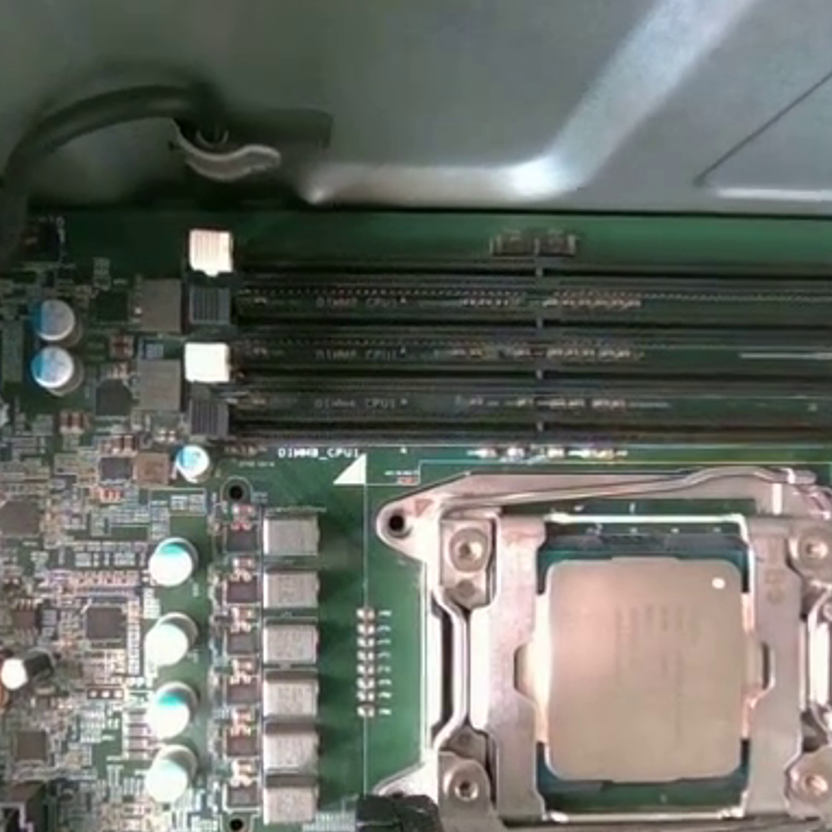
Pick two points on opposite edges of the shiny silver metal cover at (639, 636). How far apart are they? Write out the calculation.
Real size: about 4.4 cm
Edge pixels: (639, 556), (639, 782)
Size in the image = 782 - 556 = 226 px
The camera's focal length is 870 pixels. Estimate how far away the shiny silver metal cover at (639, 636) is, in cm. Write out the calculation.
Distance from the camera = focal length * real size / size in the image = 870 * 4.4 / 226 = 16.9 cm
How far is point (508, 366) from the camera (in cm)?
17.2
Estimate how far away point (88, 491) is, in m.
0.171
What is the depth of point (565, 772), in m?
0.166
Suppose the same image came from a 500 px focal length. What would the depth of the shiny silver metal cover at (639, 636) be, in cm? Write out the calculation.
Distance from the camera = focal length * real size / size in the image = 500 * 4.4 / 226 = 9.7 cm
